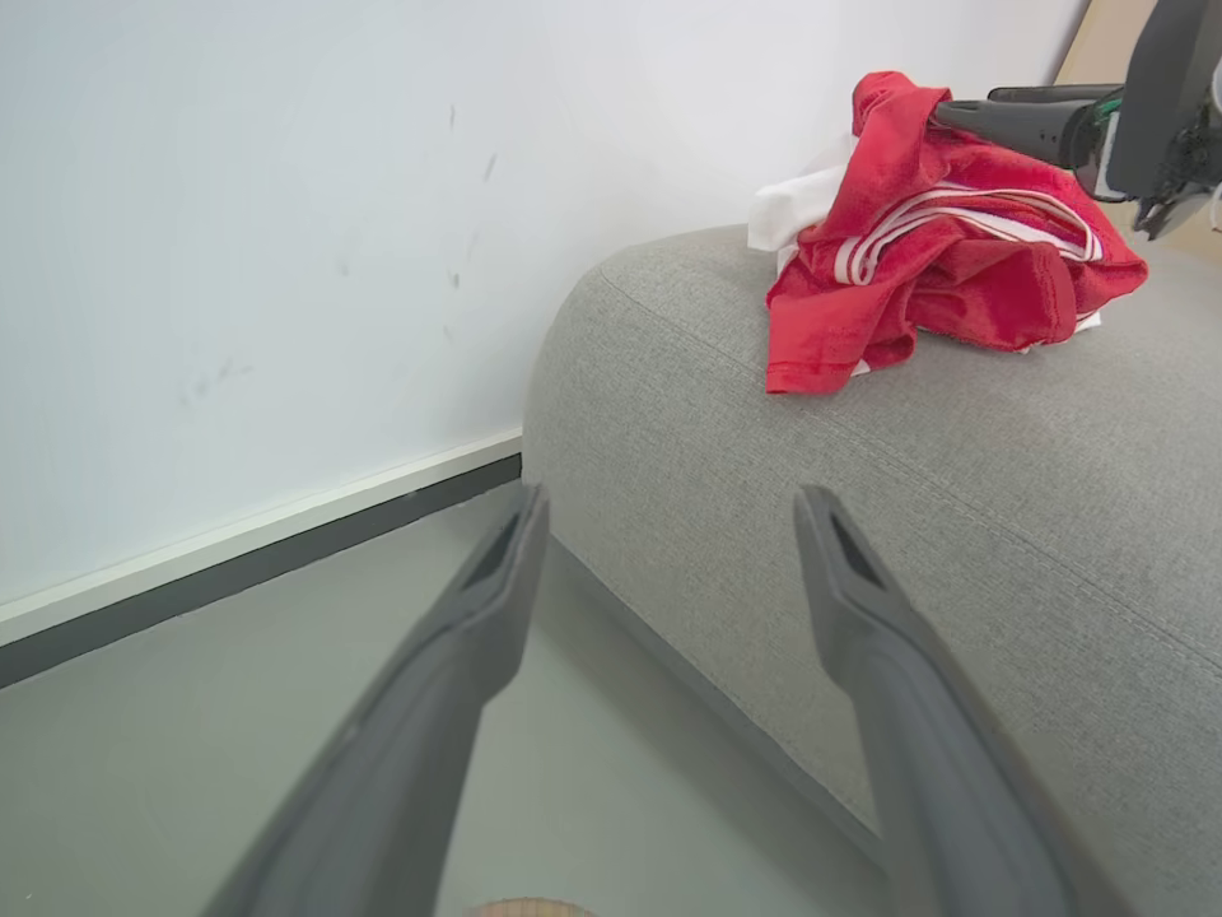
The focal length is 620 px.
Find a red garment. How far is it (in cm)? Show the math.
Location: (951, 252)
Edge pixels: (819, 224), (1072, 331)
Span in pixels = √((1072 - 819)² + (331 - 224)²) = 275 px
Actual span ≈ 16.5 cm
Depth = focal length × actual span / span in pixels = 620 × 16.5 / 275 = 37.2 cm
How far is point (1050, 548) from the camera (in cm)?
30.3
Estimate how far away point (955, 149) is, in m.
0.359
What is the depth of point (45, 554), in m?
0.393
